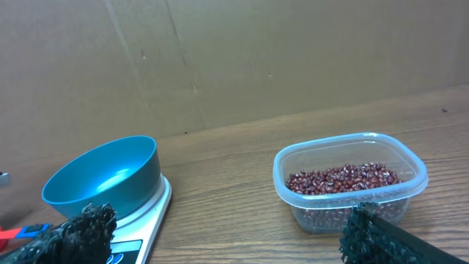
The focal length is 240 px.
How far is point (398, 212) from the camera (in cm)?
25.4
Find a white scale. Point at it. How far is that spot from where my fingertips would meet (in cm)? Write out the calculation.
Where the fingertips would meet: at (232, 218), depth: about 9.5 cm
White scale: at (137, 228), depth: about 33.6 cm
Ahead = object depth - fingertip depth = 33.6 - 9.5 = 24.1 cm
Right of the fingertips: about -13.5 cm
Down from the fingertips: about 10.3 cm
Distance = sqrt(ahead^2 + right^2 + down^2) = sqrt(24.1^2 + (-13.5)^2 + 10.3^2) = 29.5 cm
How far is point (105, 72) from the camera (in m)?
0.60
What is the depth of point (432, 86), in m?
0.54
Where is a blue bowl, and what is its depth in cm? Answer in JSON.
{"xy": [111, 175], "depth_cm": 43.2}
